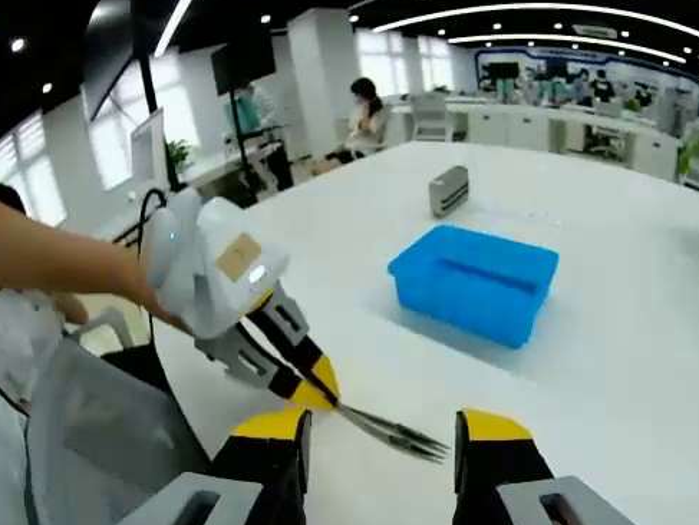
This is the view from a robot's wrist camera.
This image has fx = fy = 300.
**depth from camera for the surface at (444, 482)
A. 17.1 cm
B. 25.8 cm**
A

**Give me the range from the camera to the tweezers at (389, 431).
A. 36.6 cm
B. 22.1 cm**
B

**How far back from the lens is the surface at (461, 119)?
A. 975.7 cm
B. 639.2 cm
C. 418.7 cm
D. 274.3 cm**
D

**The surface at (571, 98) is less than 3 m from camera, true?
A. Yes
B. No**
B

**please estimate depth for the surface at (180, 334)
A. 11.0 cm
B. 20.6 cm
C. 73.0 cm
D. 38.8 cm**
D

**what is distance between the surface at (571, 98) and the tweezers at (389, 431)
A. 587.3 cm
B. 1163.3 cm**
A

